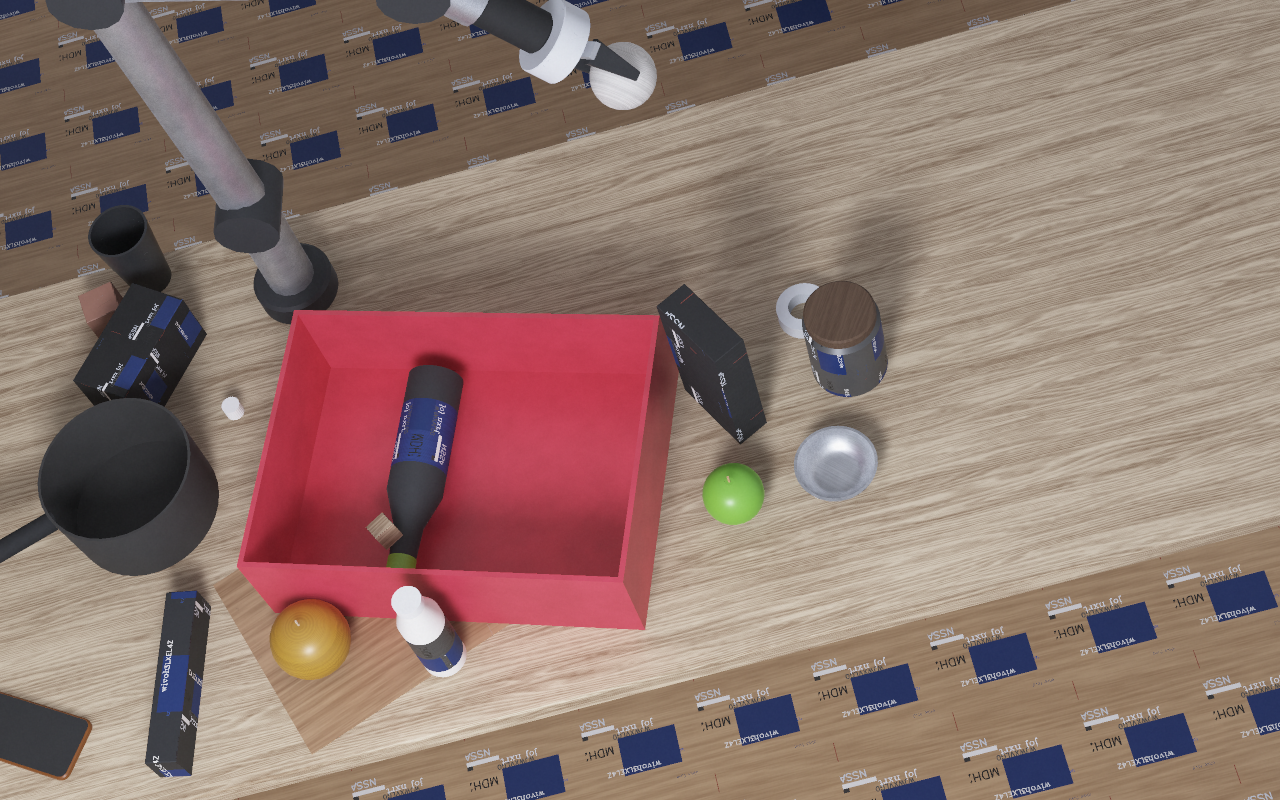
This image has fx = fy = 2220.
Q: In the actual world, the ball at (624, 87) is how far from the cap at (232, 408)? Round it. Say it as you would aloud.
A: Two feet.
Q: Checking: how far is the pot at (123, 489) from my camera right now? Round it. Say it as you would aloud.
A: Eight feet.
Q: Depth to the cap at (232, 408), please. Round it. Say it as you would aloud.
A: Eight feet.
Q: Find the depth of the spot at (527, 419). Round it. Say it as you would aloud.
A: Eight feet.
